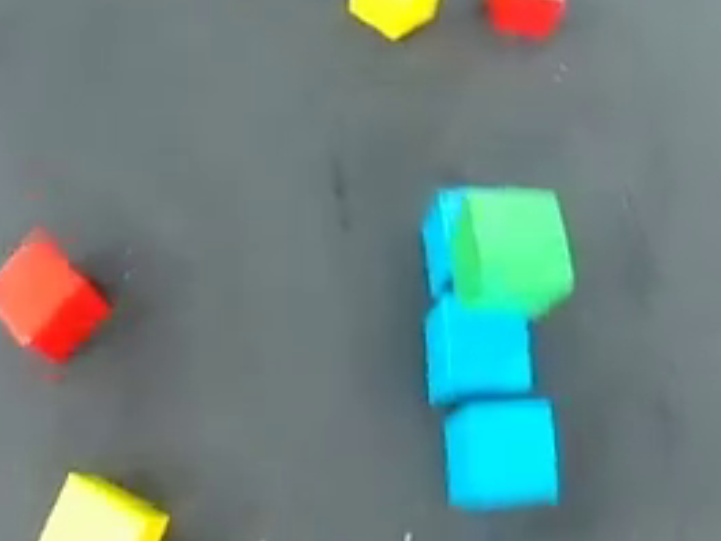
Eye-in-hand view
- Are the camera and the surface at <531, 252> separated by more than 0.1m? True or false?
- true
- How much is the distance from the surface at <296, 176> to the surface at <397, 107>, in metres? No need to be exact.
- 0.06m
- Camera-to-surface at <211, 266> range, in metres? No need to be exact.
- 0.22m
